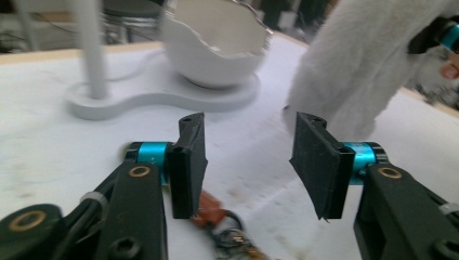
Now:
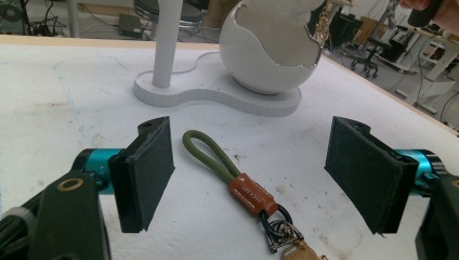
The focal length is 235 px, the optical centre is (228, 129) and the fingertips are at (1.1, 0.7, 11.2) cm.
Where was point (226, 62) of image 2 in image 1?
[171, 60]
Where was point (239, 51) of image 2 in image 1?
[180, 47]
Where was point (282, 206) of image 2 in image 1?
[231, 211]
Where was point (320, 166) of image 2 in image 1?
[283, 159]
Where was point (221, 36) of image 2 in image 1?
[161, 32]
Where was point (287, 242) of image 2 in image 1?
[236, 252]
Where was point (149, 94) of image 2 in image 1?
[85, 108]
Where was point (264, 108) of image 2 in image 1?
[218, 104]
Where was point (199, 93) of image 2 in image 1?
[144, 98]
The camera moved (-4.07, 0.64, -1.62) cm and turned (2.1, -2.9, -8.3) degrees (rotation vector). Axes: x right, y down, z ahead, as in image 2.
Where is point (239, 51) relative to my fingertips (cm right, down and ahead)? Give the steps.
Match in image 1: (180, 47)
Lens distortion: small
Corrected for the turn = (180, 47) rotated by (-2.1, 2.9, 8.3) degrees = (204, 52)
Disparity in x = 204 - 239 = -35 px
Pixels from centre = 204 - 228 = -24 px
Depth = (focal length × move right - pixels from centre × move ahead) / disparity = (235 × (-4.07) - (-24) × (-1.62)) / (-35) = (-956.45 - 38.88) / (-35) = -995.33 / (-35) = 28.4 cm
Right of the camera = (x - centre x) × depth / focal length = (239 - 228) × 28.4 / 235 = 1.3 cm
Down from the camera = (y - centre y) × depth / focal length = (51 - 129) × 28.4 / 235 = -9.4 cm
Offset = (right, down, depth) - fingertips = (1.3, -9.4, 28.4) - (1.1, 0.7, 11.2) = (0.2, -10.1, 17.2) cm
Is that point where the fingertips would close? no
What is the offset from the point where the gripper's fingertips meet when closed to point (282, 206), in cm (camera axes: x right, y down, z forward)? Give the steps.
Match in image 1: (231, 211)
Lens distortion: small
Corrected for the turn = (231, 211) rotated by (-2.1, 2.9, 8.3) degrees = (230, 221)
Disparity in x = 230 - 282 = -52 px
Pixels from centre = 230 - 228 = 2 px
Depth = (focal length × move right - pixels from centre × move ahead) / disparity = (235 × (-4.07) - 2 × (-1.62)) / (-52) = (-956.45 - (-3.24)) / (-52) = -953.21 / (-52) = 18.3 cm
Right of the camera = (x - centre x) × depth / focal length = (282 - 228) × 18.3 / 235 = 4.2 cm
Down from the camera = (y - centre y) × depth / focal length = (206 - 129) × 18.3 / 235 = 6.0 cm
Offset = (right, down, depth) - fingertips = (4.2, 6.0, 18.3) - (1.1, 0.7, 11.2) = (3.1, 5.3, 7.1) cm
Is that point where the fingertips would close? no
